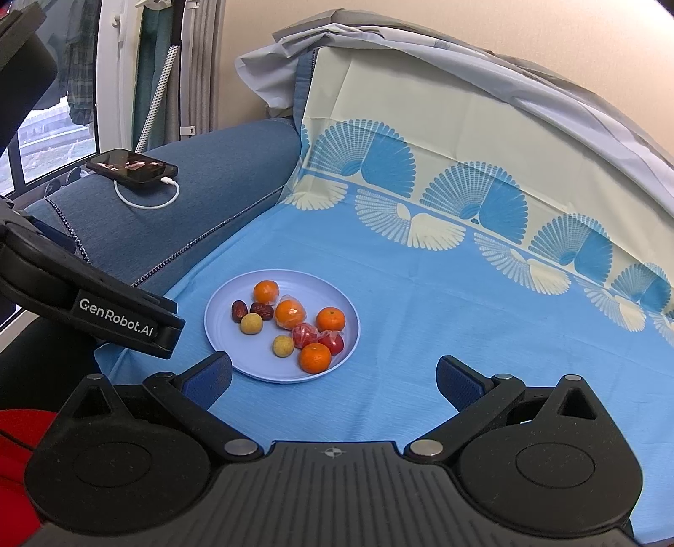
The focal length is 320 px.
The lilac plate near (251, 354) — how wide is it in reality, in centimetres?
19.9 centimetres

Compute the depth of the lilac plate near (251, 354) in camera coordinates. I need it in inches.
14.5 inches

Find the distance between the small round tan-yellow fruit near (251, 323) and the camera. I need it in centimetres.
38.3 centimetres

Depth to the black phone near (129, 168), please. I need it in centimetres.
36.3 centimetres

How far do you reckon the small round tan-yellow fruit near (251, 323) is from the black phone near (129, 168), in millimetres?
290 millimetres

